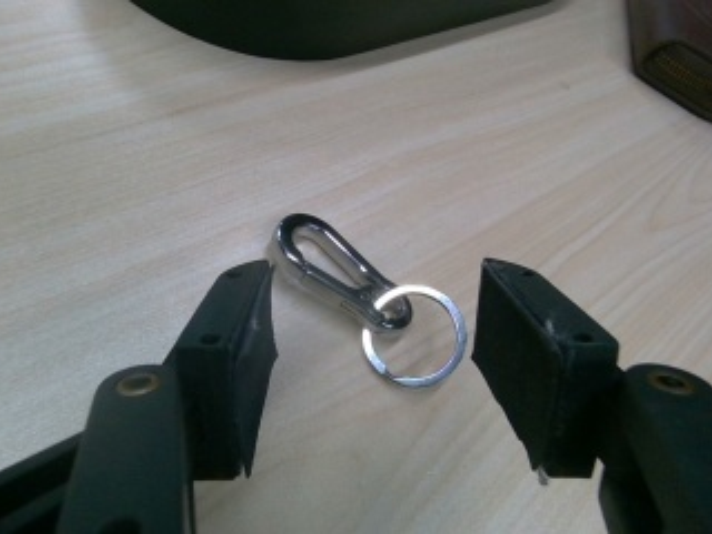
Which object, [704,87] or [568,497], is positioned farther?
[704,87]

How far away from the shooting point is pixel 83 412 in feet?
0.363

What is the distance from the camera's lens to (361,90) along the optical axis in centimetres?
19.1

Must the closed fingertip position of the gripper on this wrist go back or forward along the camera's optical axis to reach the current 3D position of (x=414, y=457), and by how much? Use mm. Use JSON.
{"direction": "forward", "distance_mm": 22}

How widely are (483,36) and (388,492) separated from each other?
212 mm

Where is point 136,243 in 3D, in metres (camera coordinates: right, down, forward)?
(-0.062, -0.007, 0.132)

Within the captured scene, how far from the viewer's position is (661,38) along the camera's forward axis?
25.7 centimetres

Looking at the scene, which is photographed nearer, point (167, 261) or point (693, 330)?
point (167, 261)

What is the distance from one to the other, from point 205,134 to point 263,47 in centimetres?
4.4

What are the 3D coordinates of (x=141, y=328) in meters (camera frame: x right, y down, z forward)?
(-0.056, 0.016, 0.123)

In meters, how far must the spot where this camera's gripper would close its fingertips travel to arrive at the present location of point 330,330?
0.033

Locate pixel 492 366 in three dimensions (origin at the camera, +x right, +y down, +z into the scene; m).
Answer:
(0.027, 0.019, 0.096)

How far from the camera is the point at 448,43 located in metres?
0.226

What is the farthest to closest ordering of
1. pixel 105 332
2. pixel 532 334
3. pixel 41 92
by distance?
pixel 41 92
pixel 105 332
pixel 532 334

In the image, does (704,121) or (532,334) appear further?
(704,121)

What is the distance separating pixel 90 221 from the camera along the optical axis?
13.0cm

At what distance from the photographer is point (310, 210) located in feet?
0.520

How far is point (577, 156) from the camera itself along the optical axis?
224 millimetres

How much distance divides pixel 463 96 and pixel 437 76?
15 millimetres

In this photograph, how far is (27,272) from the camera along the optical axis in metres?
0.119

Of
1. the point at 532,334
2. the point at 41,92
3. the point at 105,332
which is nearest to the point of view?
the point at 532,334

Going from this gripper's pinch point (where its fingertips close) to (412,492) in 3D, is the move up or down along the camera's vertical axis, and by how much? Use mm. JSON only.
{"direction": "down", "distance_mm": 54}

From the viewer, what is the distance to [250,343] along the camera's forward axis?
0.268 ft

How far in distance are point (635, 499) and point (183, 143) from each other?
0.474ft

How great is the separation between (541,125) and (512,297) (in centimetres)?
16.4

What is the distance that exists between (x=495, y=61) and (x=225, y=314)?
20.7 centimetres

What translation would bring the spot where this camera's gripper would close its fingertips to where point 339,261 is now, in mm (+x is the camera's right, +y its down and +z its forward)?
(-9, -9, 39)
